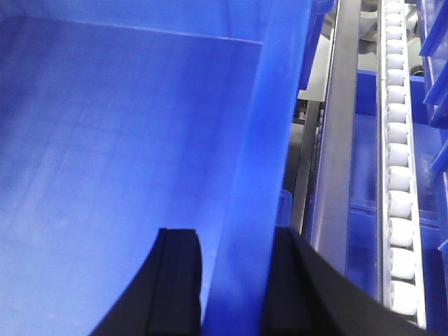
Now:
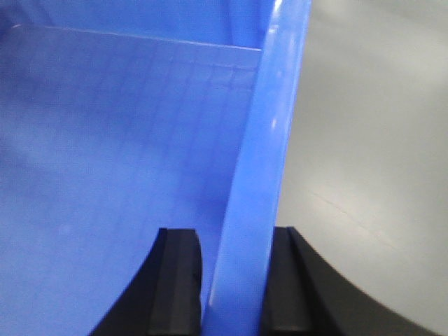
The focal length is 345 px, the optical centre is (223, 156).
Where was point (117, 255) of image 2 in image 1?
[111, 275]
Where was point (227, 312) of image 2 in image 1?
moved
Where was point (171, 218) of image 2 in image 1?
hidden
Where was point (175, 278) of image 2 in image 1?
on the gripper
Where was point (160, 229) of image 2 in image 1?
on the gripper
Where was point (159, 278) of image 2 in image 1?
on the gripper
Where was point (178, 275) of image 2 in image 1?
on the gripper
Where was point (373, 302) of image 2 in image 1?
on the gripper
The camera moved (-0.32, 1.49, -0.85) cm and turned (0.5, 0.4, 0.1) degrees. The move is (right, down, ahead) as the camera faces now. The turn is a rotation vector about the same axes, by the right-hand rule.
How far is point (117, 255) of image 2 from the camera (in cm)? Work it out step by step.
Same point in image 1: (111, 275)
Lens distortion: small
Without the rotation = (111, 275) rotated by (-0.5, -0.4, -0.1) degrees = (108, 279)
Parallax in y = 279 - 255 = 24 px
Pixels from centre = 279 - 156 = 123 px
Depth = (focal length * move down - pixels from centre * move ahead) / parallax = (345 * 1.49 - 123 * (-0.85)) / 24 = (514.05 - (-104.55)) / 24 = 618.6 / 24 = 25.8 cm
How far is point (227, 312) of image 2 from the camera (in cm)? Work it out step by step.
Same point in image 1: it moved, so can't triangulate
Estimated depth: about 9.4 cm
